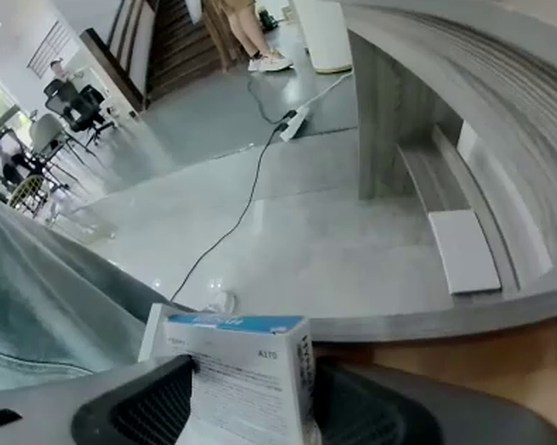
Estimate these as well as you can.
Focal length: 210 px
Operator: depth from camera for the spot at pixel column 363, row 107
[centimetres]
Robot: 60.1 cm
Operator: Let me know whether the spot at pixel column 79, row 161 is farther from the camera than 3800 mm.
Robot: no
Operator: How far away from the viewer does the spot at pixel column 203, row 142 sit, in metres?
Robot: 1.065 m
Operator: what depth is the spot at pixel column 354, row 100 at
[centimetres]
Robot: 88.5 cm
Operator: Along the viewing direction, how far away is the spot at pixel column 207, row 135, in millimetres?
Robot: 1105 mm
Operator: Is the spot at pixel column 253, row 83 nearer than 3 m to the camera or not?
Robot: yes
